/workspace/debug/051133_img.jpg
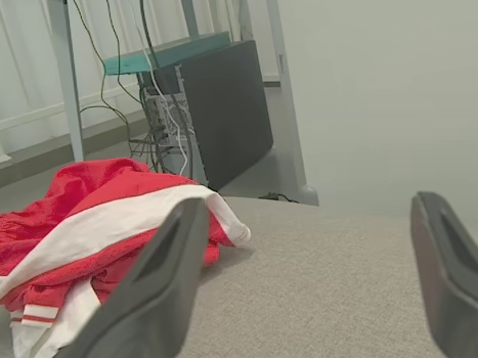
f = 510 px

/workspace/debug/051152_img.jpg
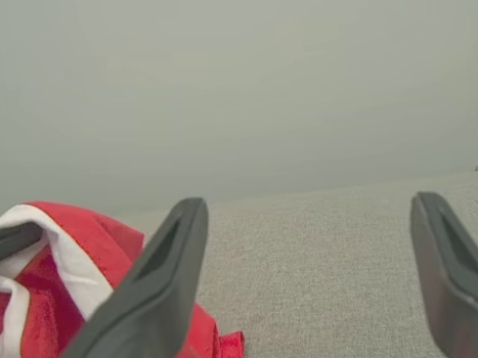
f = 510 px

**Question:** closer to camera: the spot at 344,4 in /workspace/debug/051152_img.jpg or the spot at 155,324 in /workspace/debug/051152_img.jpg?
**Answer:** spot at 155,324 in /workspace/debug/051152_img.jpg

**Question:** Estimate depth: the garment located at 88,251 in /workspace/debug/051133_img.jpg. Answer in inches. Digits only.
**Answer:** 16.7

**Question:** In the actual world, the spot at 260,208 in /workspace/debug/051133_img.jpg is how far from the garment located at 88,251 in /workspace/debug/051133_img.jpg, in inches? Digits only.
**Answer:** 10.1

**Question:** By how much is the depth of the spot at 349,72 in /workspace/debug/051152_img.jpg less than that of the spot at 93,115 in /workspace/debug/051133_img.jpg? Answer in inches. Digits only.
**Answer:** 85.9

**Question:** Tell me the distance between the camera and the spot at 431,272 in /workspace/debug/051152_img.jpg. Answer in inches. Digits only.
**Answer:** 3.4

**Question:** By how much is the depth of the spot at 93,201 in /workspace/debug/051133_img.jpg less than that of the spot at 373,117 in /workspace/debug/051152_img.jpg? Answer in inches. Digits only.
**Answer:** 12.8

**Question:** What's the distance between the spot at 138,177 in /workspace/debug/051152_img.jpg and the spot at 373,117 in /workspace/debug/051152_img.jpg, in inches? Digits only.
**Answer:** 16.4

